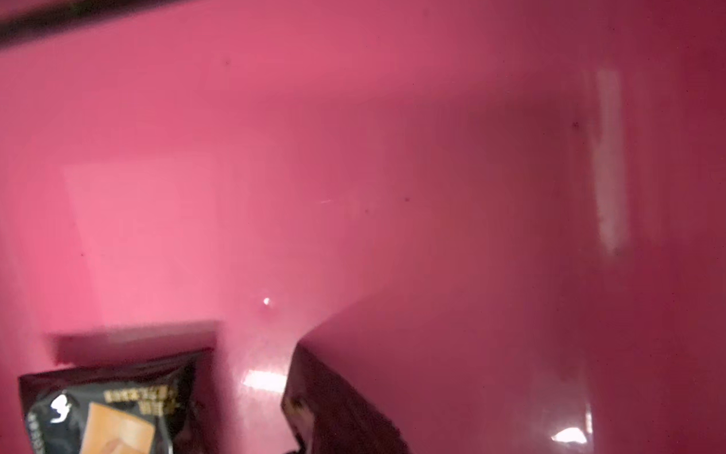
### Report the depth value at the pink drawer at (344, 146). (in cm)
approx. 9.6 cm

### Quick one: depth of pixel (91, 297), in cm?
approx. 11.0 cm

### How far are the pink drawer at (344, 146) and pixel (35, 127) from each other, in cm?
approx. 8.8 cm

